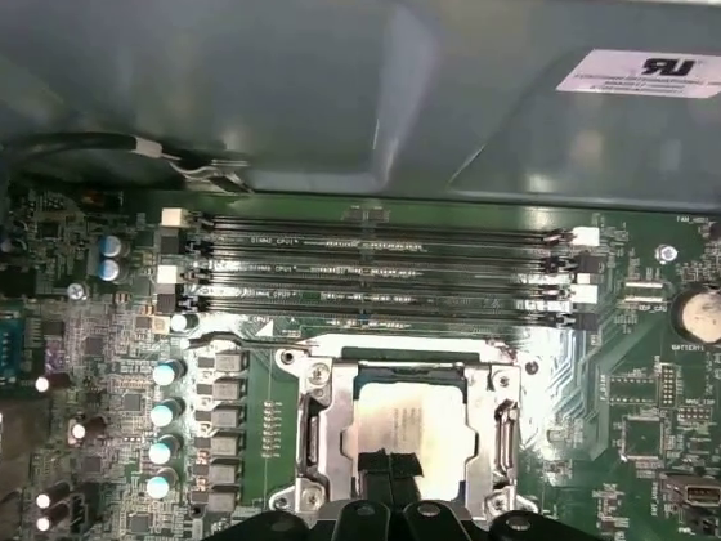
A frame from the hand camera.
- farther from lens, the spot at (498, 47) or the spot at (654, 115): spot at (654, 115)
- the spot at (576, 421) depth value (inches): 8
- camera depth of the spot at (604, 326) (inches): 8
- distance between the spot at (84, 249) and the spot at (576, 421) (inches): 8
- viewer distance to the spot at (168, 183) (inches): 8
